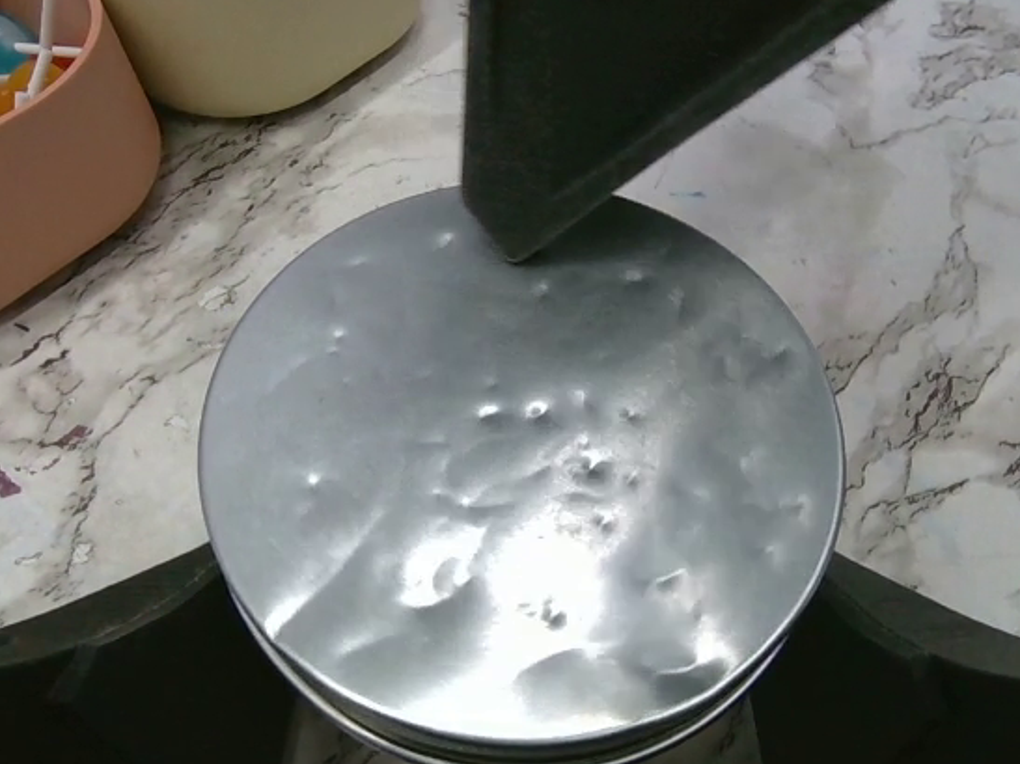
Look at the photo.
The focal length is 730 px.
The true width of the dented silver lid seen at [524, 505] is 8 centimetres.
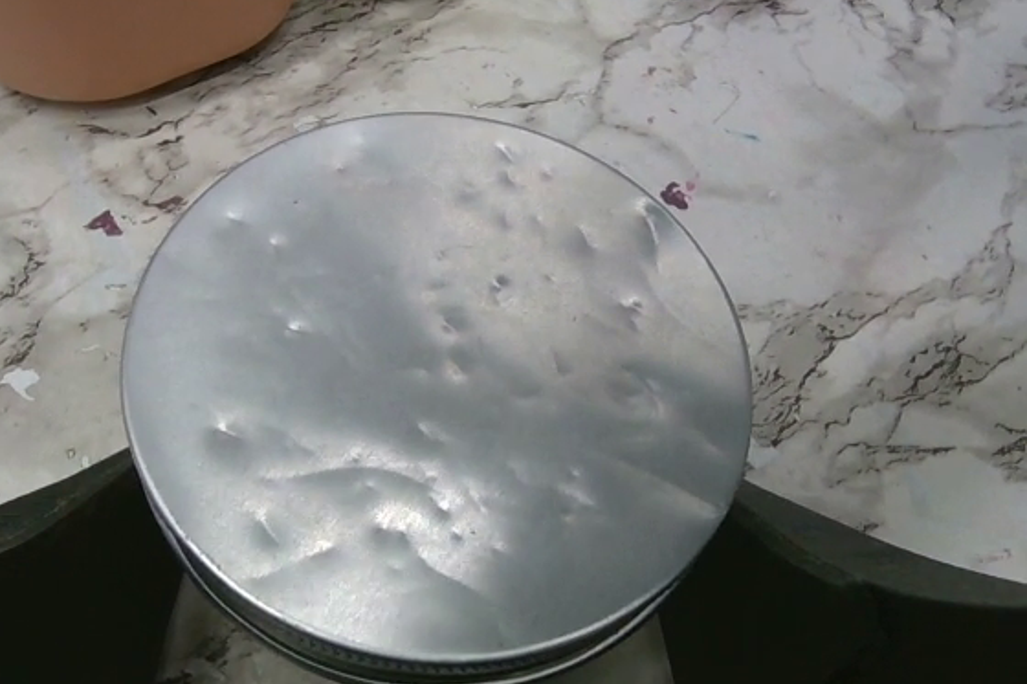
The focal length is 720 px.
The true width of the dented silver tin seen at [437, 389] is 8 centimetres.
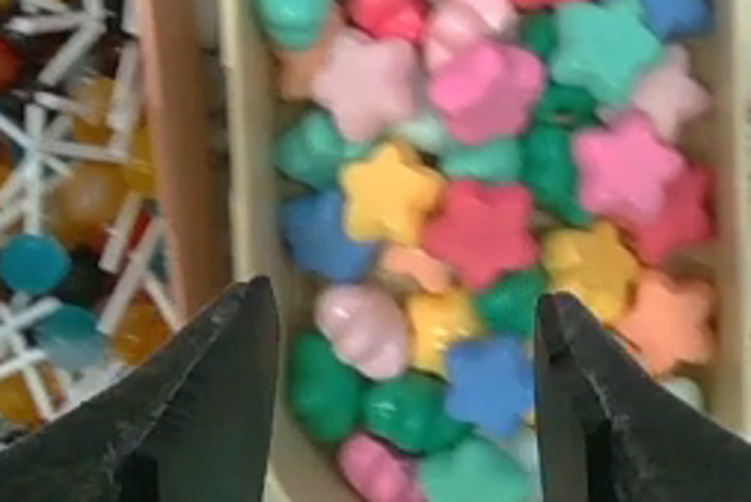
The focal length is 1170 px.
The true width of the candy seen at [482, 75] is 2 centimetres.
